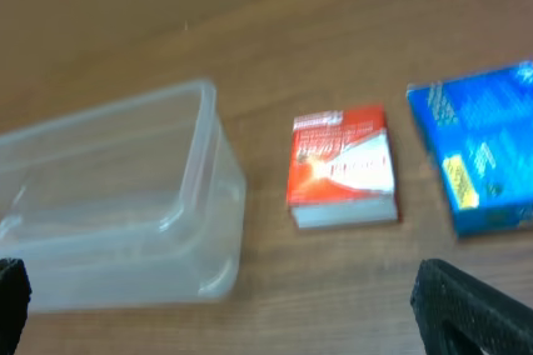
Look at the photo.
(1) Suppose the picture is shown in a mirror. Does the blue box near (528,171) then appear on the right?
(A) yes
(B) no
Solution: (B) no
(2) Would the blue box near (528,171) mostly fit inside a crop of the image's right half?
(A) no
(B) yes
Solution: (B) yes
